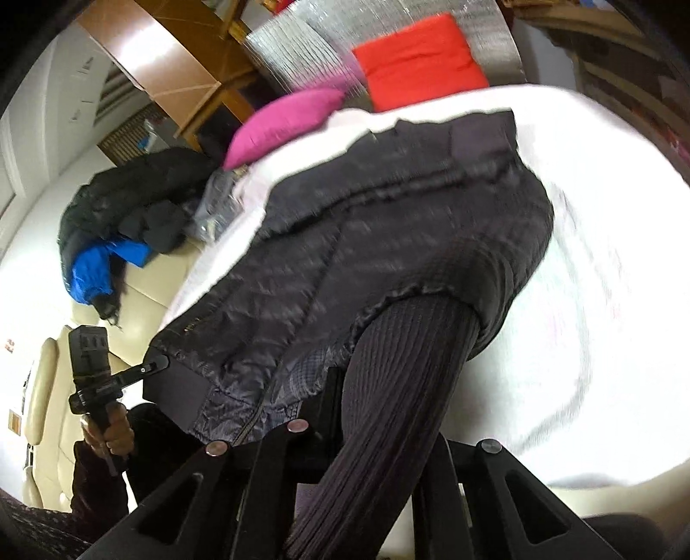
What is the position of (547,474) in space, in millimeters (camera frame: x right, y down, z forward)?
(140, 121, 117)

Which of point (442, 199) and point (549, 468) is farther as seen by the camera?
point (442, 199)

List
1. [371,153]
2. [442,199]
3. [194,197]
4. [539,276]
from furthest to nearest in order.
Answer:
[194,197]
[371,153]
[442,199]
[539,276]

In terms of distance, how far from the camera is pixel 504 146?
22.9 centimetres

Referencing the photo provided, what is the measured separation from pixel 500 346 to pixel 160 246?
948 mm

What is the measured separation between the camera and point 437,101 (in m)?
0.55

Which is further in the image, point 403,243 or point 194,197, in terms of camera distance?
point 194,197

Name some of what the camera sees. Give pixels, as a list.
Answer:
- ribbed hem (401,388)

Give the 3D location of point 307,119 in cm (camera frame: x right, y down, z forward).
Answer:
(-12.1, -52.5, 61.9)

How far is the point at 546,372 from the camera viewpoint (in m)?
0.16

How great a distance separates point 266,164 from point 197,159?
0.31 meters

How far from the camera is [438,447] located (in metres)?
0.07

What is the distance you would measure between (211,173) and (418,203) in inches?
34.03

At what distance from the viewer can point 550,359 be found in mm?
160

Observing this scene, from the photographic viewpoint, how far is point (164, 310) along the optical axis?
75.0cm

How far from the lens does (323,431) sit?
3.32 inches

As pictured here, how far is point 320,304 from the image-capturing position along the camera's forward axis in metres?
0.29

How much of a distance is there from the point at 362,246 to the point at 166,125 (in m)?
4.49
